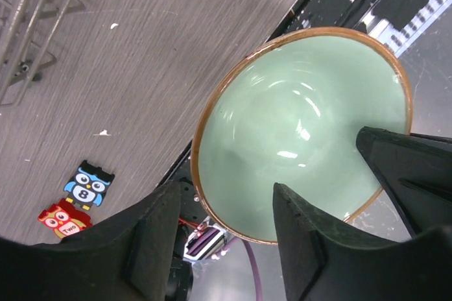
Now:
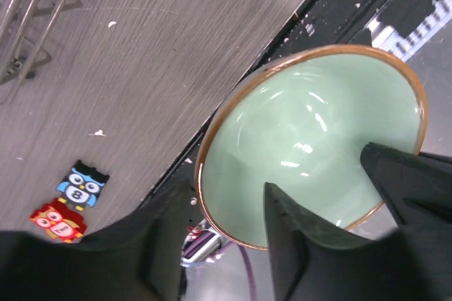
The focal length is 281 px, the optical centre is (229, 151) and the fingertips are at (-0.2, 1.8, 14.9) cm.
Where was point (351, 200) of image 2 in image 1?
[350, 189]
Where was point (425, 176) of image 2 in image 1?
[418, 154]
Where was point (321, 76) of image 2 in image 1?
[305, 62]
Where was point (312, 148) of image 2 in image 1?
[308, 136]
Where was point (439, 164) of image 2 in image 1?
[432, 142]
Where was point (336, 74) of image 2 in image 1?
[319, 59]
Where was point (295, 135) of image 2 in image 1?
[289, 123]
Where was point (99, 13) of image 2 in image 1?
[101, 15]
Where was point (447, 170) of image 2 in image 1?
[440, 146]
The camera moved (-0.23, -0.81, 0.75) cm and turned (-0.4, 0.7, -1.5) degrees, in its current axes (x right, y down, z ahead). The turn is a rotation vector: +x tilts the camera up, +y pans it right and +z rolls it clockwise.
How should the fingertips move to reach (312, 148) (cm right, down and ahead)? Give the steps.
Match in image 1: (308, 136)
Lens distortion: small
With the camera's turn undone = (308, 136) rotated by (0.4, -0.7, 1.5) degrees = (305, 136)
Disparity in y = 136 − 148 = -12 px
Pixels from centre = 136 − 151 = -15 px
Depth = (focal length × move down − pixels from centre × move ahead) ÷ disparity = (281 × (-0.81) − (-15) × 0.75) ÷ (-12) = (-227.61 − (-11.25)) ÷ (-12) = -216.36 ÷ (-12) = 18.0 cm
Right of the camera = (x − centre x) × depth ÷ focal length = (312 − 229) × 18.0 ÷ 281 = 5.3 cm
Down from the camera = (y − centre y) × depth ÷ focal length = (148 − 151) × 18.0 ÷ 281 = -0.2 cm
From the fingertips = (right, down, depth) − fingertips = (5.3, -0.2, 18.0) − (-0.2, 1.8, 14.9) = (5.5, -2.0, 3.1) cm
Between the fingers? no
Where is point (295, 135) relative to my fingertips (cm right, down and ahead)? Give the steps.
Match in image 1: (289, 123)
Lens distortion: small
With the camera's turn undone = (289, 123) rotated by (0.4, -0.7, 1.5) degrees = (286, 123)
Disparity in y = 123 − 135 = -12 px
Pixels from centre = 123 − 151 = -28 px
Depth = (focal length × move down − pixels from centre × move ahead) ÷ disparity = (281 × (-0.81) − (-28) × 0.75) ÷ (-12) = (-227.61 − (-21)) ÷ (-12) = -206.61 ÷ (-12) = 17.2 cm
Right of the camera = (x − centre x) × depth ÷ focal length = (295 − 229) × 17.2 ÷ 281 = 4.0 cm
Down from the camera = (y − centre y) × depth ÷ focal length = (135 − 151) × 17.2 ÷ 281 = -1.0 cm
From the fingertips = (right, down, depth) − fingertips = (4.0, -1.0, 17.2) − (-0.2, 1.8, 14.9) = (4.2, -2.8, 2.3) cm
Between the fingers? no
